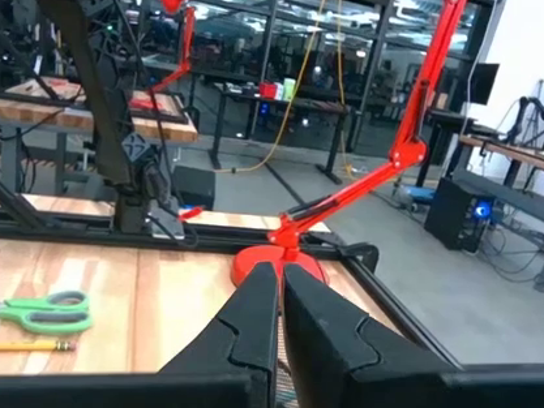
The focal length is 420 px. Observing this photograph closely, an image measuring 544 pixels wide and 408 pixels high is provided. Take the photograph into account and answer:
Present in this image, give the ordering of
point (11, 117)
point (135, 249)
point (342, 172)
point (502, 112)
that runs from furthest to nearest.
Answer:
point (342, 172) > point (502, 112) > point (11, 117) > point (135, 249)

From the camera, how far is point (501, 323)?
2.480m

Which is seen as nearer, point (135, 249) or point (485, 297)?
point (135, 249)

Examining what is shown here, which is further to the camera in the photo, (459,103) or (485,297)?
(459,103)

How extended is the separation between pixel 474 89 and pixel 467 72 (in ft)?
1.454

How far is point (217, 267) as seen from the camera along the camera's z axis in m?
0.650

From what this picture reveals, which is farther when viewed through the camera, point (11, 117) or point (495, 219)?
point (495, 219)

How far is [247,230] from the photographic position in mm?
756

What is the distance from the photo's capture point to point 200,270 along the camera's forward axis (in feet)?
2.067

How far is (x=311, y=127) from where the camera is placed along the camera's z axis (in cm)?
516.5

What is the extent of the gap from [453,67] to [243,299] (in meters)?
4.942

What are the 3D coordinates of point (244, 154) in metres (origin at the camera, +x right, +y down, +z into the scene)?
(-0.337, -0.597, 5.091)

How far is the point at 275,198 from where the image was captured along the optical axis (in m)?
3.812

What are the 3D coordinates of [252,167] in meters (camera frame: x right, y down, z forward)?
(-0.224, -0.405, 4.691)

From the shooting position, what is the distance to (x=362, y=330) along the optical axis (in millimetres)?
71

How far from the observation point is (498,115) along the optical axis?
13.386 ft

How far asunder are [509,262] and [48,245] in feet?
11.788

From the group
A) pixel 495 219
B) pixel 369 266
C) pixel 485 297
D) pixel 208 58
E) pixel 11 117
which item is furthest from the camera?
pixel 208 58

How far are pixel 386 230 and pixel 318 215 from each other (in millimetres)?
3115

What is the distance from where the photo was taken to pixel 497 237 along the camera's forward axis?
11.779ft

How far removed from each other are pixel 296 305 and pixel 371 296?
60.3 cm

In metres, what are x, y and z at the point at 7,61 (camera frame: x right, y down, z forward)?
(-1.110, -0.596, 1.701)

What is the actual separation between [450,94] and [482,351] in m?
3.028
